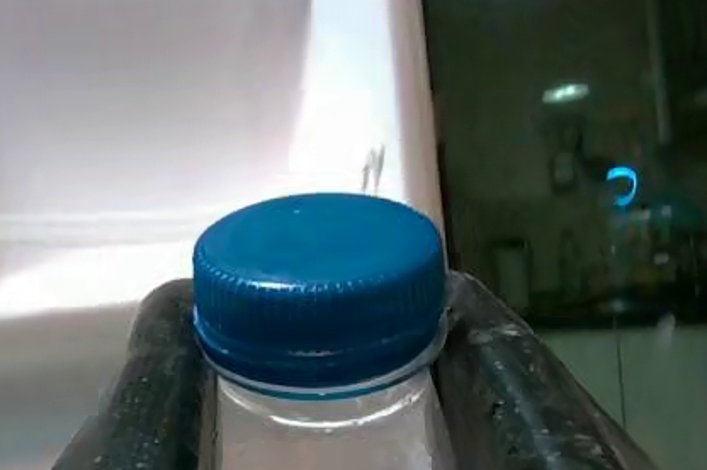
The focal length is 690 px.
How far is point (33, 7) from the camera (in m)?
0.248
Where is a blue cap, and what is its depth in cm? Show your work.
Location: (320, 289)
Endpoints: (196, 290), (444, 290)
Size in pixels = 444 - 196 = 248 px
Actual size ≈ 2.7 cm
Distance = focal length · actual size / size in pixels = 690 · 2.7 / 248 = 7.5 cm
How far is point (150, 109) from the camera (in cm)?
26.0
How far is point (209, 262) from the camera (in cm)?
7.5
